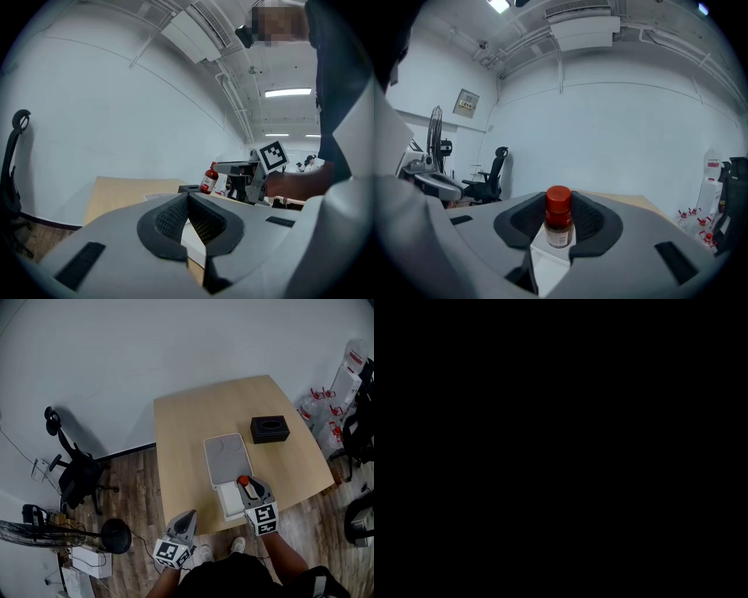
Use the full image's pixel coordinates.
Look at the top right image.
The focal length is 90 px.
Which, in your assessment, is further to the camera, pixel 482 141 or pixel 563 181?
pixel 482 141

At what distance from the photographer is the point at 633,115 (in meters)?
0.803

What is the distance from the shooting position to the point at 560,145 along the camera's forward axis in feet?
3.541

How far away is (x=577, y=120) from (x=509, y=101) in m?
1.574

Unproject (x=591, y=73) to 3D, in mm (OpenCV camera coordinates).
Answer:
(447, -1092, 1029)

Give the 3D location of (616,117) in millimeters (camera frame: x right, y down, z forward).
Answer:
(629, -340, 874)

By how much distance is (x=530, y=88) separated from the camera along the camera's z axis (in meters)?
1.410

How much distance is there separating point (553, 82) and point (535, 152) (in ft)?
3.728

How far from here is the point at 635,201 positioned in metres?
0.572

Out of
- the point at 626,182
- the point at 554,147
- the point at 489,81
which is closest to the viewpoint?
the point at 626,182

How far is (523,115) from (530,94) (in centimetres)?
39.8

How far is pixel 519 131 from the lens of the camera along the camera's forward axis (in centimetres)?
136.4

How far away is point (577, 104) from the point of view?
1056mm

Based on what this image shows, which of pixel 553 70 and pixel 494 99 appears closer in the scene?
pixel 553 70

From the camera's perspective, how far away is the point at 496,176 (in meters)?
1.080

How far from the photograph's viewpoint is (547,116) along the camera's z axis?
119.3 cm

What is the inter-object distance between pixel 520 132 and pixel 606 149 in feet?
4.191
